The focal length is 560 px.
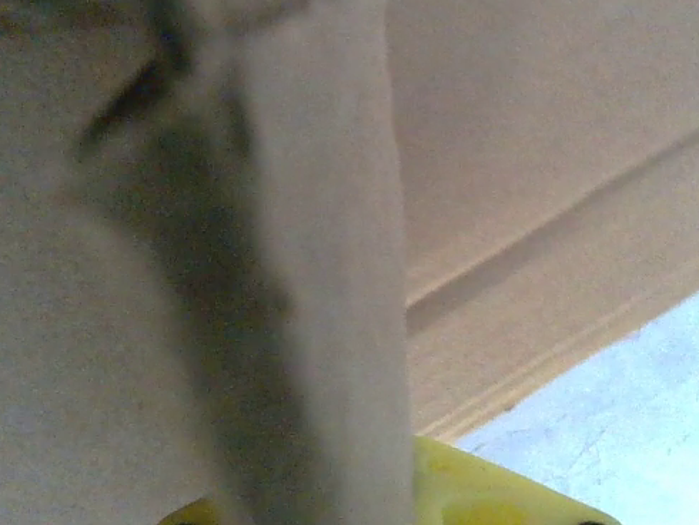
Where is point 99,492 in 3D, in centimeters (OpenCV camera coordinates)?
(-6.2, 5.7, 14.3)

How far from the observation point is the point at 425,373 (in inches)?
6.09

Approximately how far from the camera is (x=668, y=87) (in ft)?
0.481

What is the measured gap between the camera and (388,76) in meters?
0.129

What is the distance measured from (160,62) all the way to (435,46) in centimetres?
6.2

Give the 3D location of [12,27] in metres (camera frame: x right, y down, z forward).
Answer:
(-0.064, -0.045, 0.108)

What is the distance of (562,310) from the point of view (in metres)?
0.159

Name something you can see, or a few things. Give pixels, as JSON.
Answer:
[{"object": "paper box", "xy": [313, 267]}]

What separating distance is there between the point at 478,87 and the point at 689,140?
6.7 centimetres

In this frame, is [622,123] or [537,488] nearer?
[537,488]

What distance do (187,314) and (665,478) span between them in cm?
16.9

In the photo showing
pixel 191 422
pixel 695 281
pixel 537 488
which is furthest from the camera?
pixel 695 281

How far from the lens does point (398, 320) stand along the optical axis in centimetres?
14.2

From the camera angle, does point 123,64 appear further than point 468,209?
No

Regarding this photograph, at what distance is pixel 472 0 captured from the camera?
130mm

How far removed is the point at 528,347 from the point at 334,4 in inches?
4.15

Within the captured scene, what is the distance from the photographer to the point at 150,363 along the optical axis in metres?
0.129

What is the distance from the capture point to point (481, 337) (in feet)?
0.511
